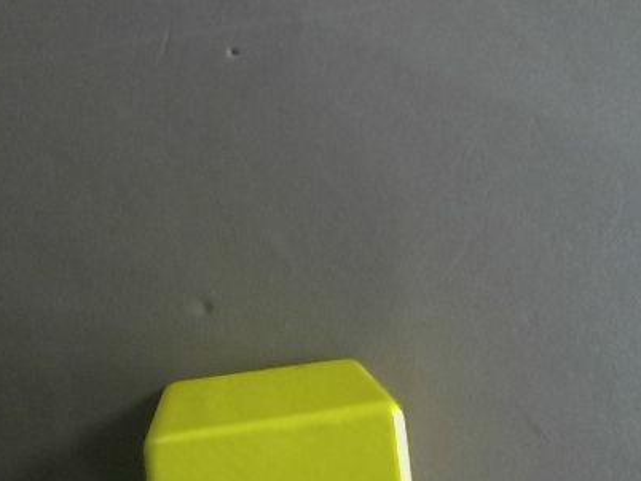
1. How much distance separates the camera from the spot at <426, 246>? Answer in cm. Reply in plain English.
It's roughly 19.3 centimeters from the lens.
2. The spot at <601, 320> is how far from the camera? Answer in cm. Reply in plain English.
Maybe 20.0 centimeters.
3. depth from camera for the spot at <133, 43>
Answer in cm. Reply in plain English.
About 18.2 centimeters.
